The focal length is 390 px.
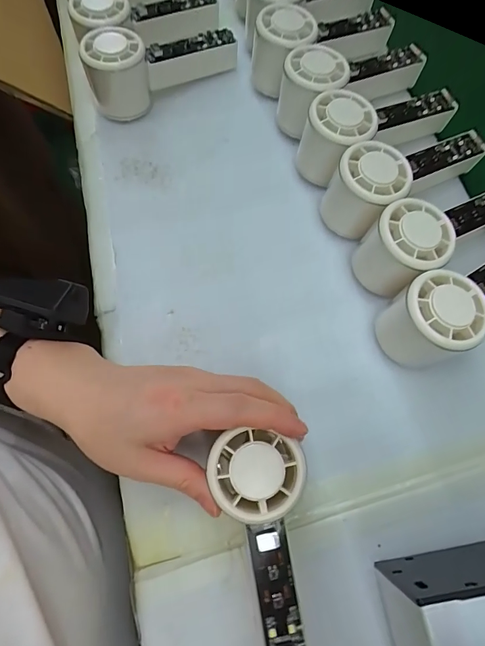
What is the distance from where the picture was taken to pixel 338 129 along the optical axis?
1.015 feet

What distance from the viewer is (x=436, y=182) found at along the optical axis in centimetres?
34.8

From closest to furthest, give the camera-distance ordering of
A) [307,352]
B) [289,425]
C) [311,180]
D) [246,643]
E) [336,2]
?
[289,425]
[246,643]
[307,352]
[311,180]
[336,2]

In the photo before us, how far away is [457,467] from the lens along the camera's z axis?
10.74 inches

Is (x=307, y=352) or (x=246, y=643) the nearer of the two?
(x=246, y=643)

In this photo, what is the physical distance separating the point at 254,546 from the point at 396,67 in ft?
1.41

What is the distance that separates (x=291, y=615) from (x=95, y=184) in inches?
14.53

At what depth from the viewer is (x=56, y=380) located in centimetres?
24.8

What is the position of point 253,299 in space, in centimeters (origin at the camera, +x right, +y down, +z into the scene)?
(0.9, -2.0, 32.8)

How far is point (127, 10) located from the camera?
1.188ft

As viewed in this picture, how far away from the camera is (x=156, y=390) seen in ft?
0.74

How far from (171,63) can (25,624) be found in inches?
17.39

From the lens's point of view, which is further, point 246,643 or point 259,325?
point 259,325

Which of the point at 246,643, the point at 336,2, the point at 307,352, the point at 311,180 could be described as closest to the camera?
the point at 246,643

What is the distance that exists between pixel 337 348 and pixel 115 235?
0.714 feet

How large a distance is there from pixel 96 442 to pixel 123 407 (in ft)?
0.11

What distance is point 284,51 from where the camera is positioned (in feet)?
1.14

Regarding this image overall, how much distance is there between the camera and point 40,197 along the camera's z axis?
0.59 metres

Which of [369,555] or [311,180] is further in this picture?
[311,180]

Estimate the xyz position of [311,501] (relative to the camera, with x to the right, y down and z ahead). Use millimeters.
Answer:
(48, 124, 270)

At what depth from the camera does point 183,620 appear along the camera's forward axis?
0.25 m

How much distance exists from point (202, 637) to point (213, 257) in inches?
10.70

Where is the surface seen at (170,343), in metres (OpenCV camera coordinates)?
(-0.057, 0.016, 0.308)
